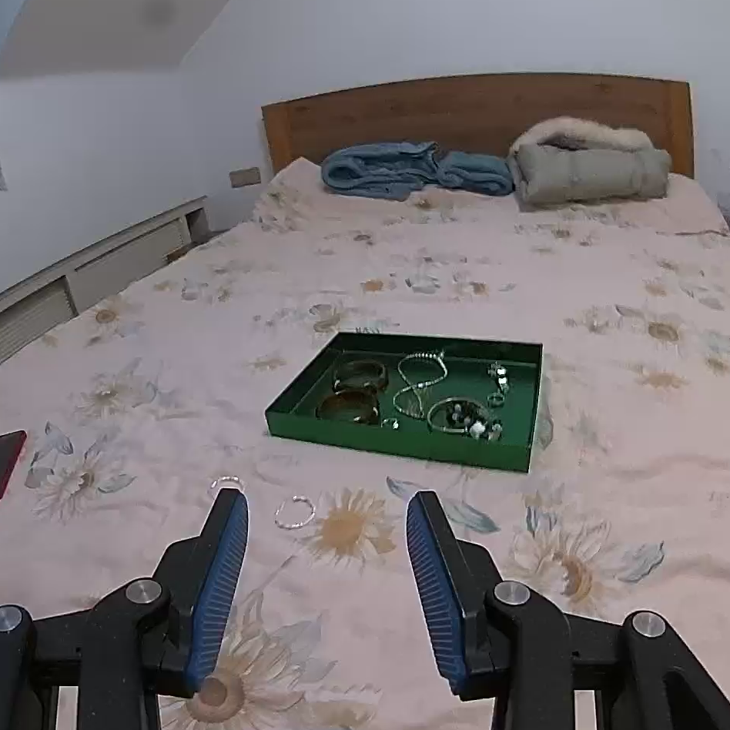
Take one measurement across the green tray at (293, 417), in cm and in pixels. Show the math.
Actual span ~ 30.8 cm
Opposite edges: (295, 378), (537, 409)
Span in the image = sqrt((537 - 295)**2 + (409 - 378)**2) = 244 px
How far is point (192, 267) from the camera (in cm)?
130.6
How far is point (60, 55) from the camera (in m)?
1.26
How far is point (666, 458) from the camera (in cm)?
38.9
